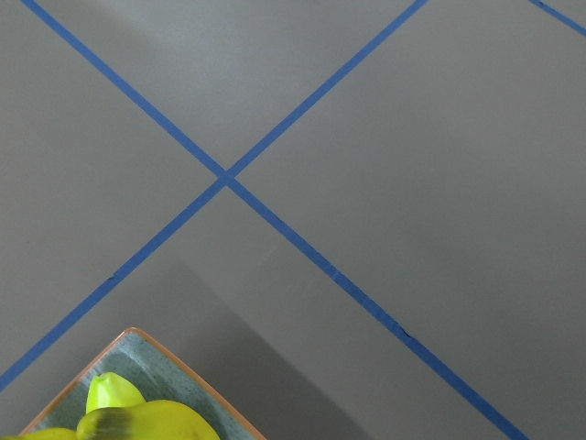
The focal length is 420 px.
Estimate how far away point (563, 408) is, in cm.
34.3
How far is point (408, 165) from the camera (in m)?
0.415
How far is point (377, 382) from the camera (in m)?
0.348
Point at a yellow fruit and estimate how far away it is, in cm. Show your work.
Pixel: (157, 419)
Endpoints: (81, 419), (204, 419)
Apparent size = 204 − 81 = 123 px
Actual size ≈ 7.4 cm
Distance from the camera = focal length × actual size ÷ apparent size = 420 × 7.4 ÷ 123 = 25.3 cm
